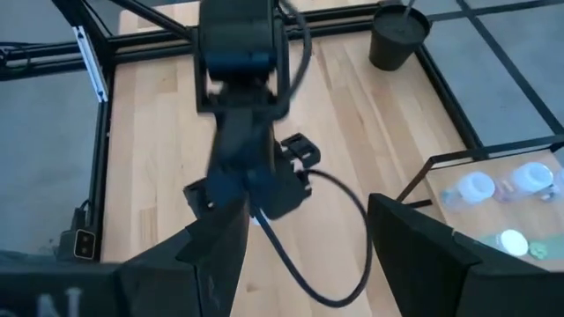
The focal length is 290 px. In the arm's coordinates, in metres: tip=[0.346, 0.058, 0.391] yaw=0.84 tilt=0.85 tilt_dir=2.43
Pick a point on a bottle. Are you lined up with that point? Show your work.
Bottle: at (531, 177)
Spot straight below the gripper: (294, 283)
Gap right in the image ≈ 0.277 m
Gap up in the image ≈ 0.100 m
Image right, in the arm's axes = (cos(yaw), sin(yaw)) = (cos(0.84), sin(0.84)) = (0.667, 0.745)
Image up, in the arm's axes = (-sin(yaw), cos(yaw)) = (-0.745, 0.667)
Move = gap right * image right + gap up * image up = 0.277 * (0.667, 0.745) + 0.100 * (-0.745, 0.667) = (0.110, 0.273) m
Goal = tip + move = (0.346, 0.058) + (0.110, 0.273) = (0.456, 0.331) m
Distance to move = sqrt(0.110^2 + 0.273^2) = 0.294 m
Lined up (within 0.02 m)? 0.294 >= 0.02, so no
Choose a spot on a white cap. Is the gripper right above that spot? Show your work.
White cap: at (474, 186)
Spot straight below the gripper: (294, 283)
Gap right in the image ≈ 0.206 m
Gap up in the image ≈ 0.088 m
Image right, in the arm's axes = (cos(yaw), sin(yaw)) = (cos(0.84), sin(0.84)) = (0.667, 0.745)
Image up, in the arm's axes = (-sin(yaw), cos(yaw)) = (-0.745, 0.667)
Move = gap right * image right + gap up * image up = 0.206 * (0.667, 0.745) + 0.088 * (-0.745, 0.667) = (0.072, 0.212) m
Goal = tip + move = (0.346, 0.058) + (0.072, 0.212) = (0.418, 0.270) m
Distance to move = sqrt(0.072^2 + 0.212^2) = 0.224 m
Lined up (within 0.02 m)? 0.224 >= 0.02, so no
